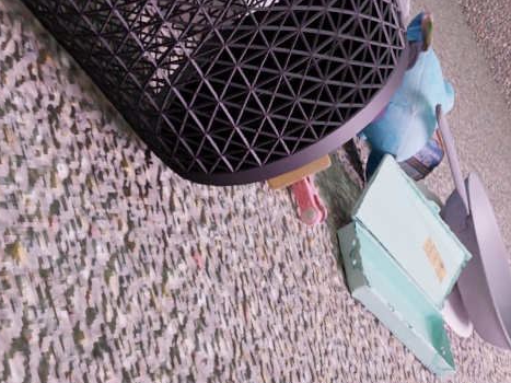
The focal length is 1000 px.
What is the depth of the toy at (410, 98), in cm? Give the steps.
Endpoints: (433, 26), (366, 178)
True size ~ 17.0 cm
Size in pixels = sqrt((433 - 366)**2 + (178 - 26)**2) = 166 px
Depth = focal length * true size / size in pixels = 1000 * 17.0 / 166 = 102.4 cm
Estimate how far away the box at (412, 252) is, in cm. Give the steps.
Endpoints: (338, 230), (454, 372)
True size ~ 16.4 cm
Size in pixels = sqrt((454 - 338)**2 + (372 - 230)**2) = 183 px
Depth = focal length * true size / size in pixels = 1000 * 16.4 / 183 = 89.6 cm
